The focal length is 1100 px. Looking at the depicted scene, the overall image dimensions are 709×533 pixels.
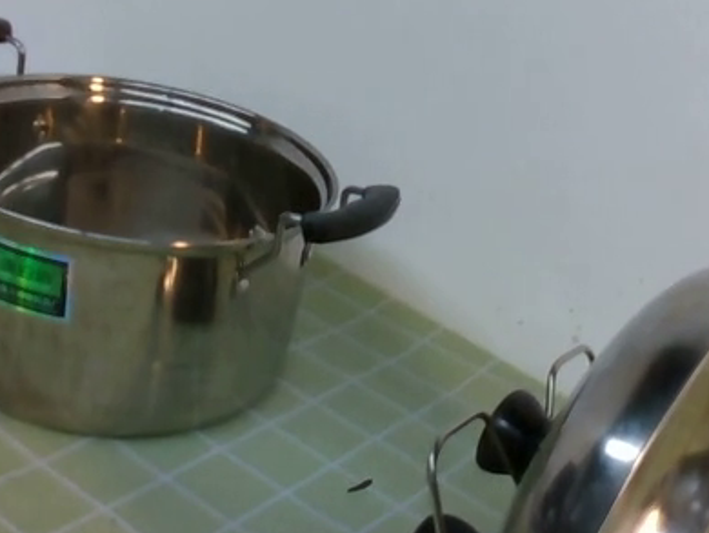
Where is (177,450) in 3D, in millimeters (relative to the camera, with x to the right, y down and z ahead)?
(-95, 99, 598)

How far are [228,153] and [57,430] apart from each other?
0.726 ft

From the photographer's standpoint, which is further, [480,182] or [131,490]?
[480,182]

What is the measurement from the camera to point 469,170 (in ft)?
2.45

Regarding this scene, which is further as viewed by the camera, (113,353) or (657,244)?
(657,244)

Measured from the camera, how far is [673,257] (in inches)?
26.46

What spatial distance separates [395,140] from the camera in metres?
0.78

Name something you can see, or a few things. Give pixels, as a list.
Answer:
- lid [642,461]

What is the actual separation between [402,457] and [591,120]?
9.38 inches

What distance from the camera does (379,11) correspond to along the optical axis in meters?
0.75

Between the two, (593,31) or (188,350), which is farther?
(593,31)

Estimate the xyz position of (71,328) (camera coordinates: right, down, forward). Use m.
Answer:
(-0.140, 0.031, 0.560)

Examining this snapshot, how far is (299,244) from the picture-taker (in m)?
0.60

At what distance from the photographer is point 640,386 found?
317 mm

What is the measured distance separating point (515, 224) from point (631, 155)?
0.10 metres

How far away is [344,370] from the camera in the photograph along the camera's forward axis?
70.0 centimetres

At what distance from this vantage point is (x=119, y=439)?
1.957 feet

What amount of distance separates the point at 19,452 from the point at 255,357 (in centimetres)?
13.2
